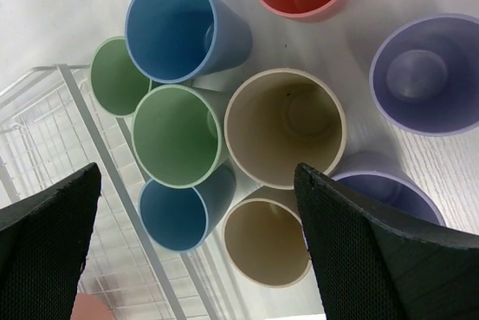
To line the gripper up with the green cup at (x=178, y=123), it needs to move 2 cm to the left.
Along the tool axis, the green cup at (x=178, y=123) sits beyond the tool tip by 14 cm.
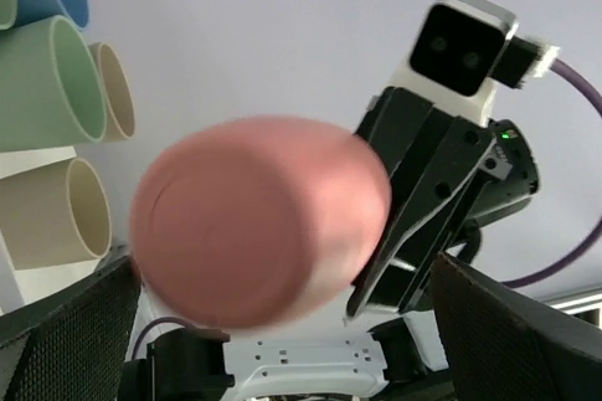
To line the gripper up with the green cup at (x=26, y=88), it needs to move 16 cm to the left.
Along the tool axis, the green cup at (x=26, y=88) sits beyond the tool tip by 16 cm.
